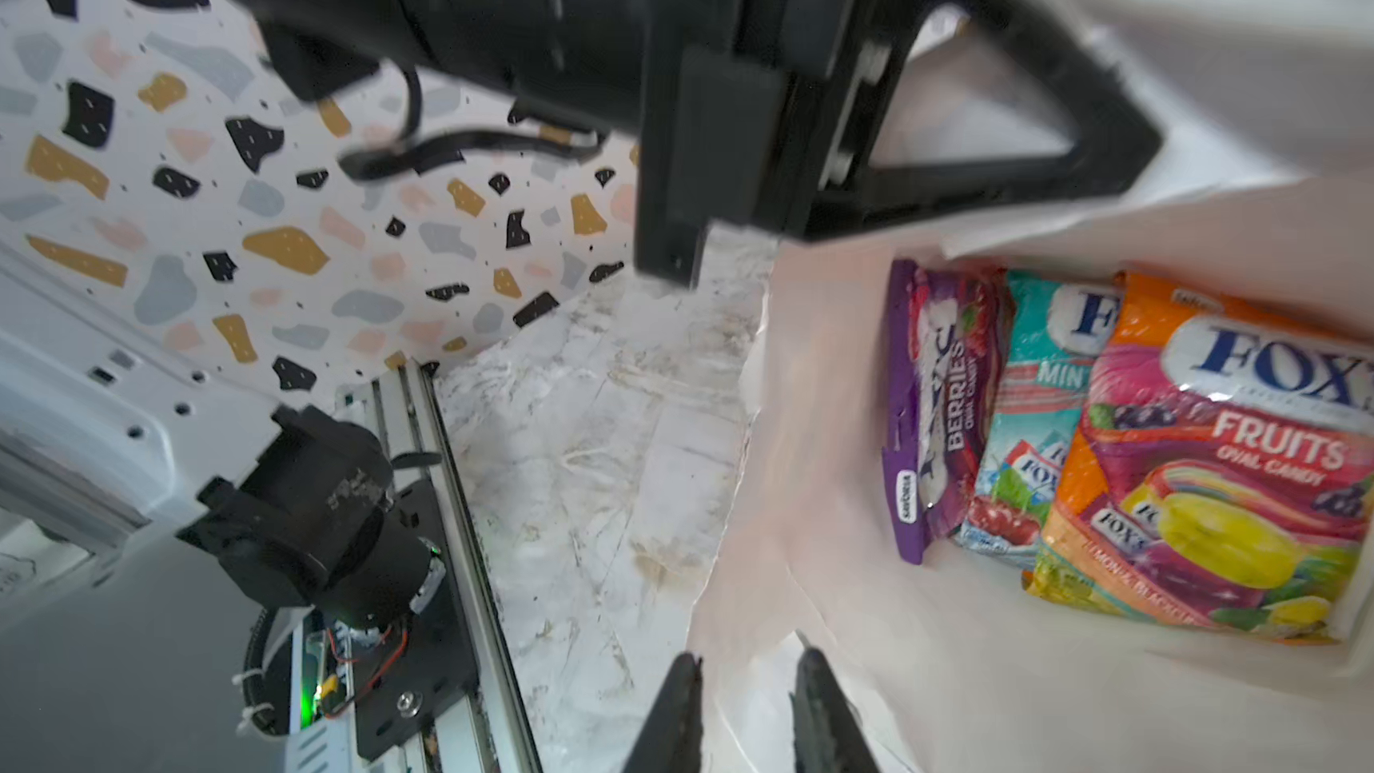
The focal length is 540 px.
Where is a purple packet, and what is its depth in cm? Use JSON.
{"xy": [944, 307], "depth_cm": 24.8}
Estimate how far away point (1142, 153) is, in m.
0.12
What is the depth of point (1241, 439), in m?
0.22
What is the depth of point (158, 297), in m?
0.48
